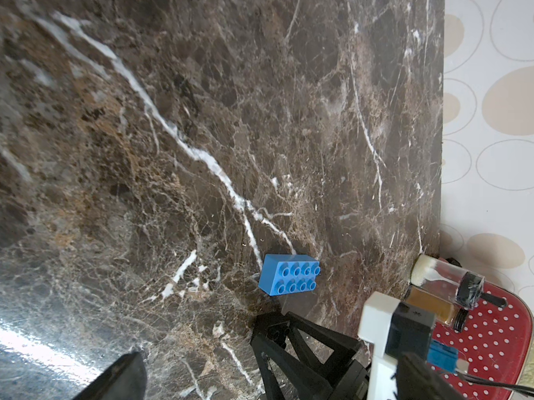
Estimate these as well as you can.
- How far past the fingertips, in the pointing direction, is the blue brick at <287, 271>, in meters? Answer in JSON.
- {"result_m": 0.137}
